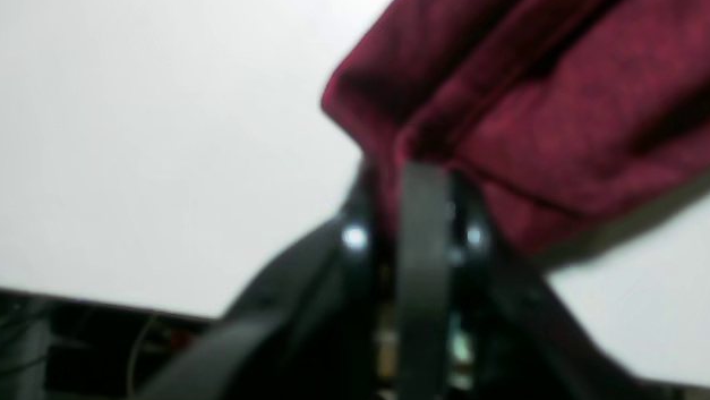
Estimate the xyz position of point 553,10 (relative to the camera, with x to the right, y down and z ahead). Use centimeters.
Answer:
(3.7, -3.5, 11.4)

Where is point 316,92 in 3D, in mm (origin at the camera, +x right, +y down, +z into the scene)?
(-8, -22, 133)

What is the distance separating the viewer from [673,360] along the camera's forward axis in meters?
0.114

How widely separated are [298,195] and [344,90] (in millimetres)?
25

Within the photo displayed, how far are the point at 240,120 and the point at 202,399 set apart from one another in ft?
0.257

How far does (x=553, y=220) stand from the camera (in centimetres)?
11.1

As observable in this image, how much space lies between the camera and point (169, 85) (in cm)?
13.9

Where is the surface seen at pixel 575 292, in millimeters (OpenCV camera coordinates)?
(44, 18, 118)

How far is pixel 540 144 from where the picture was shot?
0.111 meters

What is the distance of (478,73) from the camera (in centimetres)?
11.5

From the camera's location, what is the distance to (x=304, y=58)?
5.29 inches

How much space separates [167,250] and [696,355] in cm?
11.0

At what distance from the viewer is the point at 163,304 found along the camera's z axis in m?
0.133

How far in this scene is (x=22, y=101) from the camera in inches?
5.74

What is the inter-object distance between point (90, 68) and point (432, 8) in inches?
3.10

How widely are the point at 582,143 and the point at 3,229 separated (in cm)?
12.4

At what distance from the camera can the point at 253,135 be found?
134 millimetres

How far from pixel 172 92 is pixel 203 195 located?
2.4 centimetres
